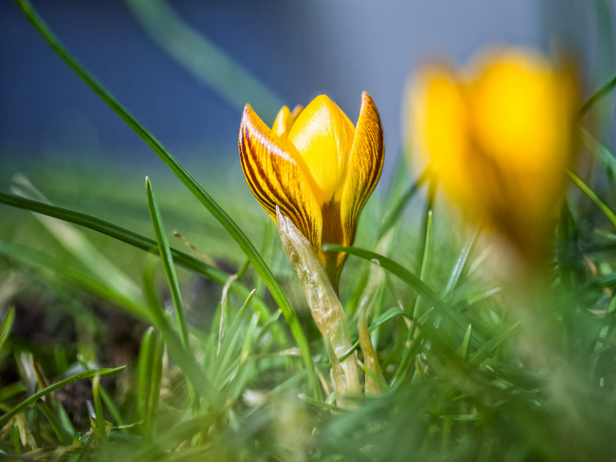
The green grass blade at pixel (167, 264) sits 11.0 centimeters from the camera.
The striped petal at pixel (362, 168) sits 10.0 centimeters from the camera.
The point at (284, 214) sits 10.5 centimeters from the camera.
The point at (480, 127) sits 6.4 centimeters from the camera.
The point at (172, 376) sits 14.4 centimeters from the camera.
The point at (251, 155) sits 9.8 centimeters from the camera.
